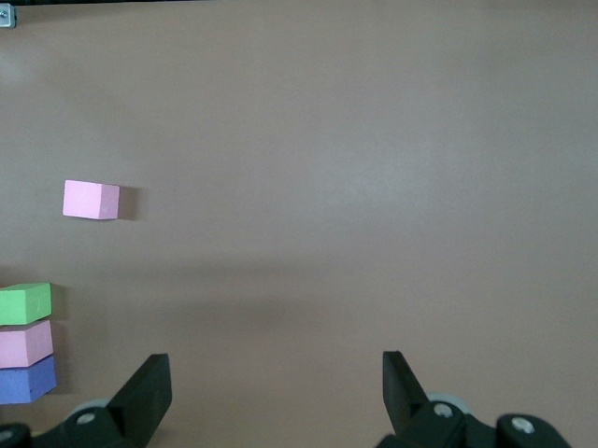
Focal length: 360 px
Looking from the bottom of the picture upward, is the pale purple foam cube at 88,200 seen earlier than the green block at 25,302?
No.

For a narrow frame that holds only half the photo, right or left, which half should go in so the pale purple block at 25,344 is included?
Left.

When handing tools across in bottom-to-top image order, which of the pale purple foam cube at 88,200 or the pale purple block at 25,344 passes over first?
The pale purple block.

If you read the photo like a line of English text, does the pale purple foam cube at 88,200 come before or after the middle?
Before.

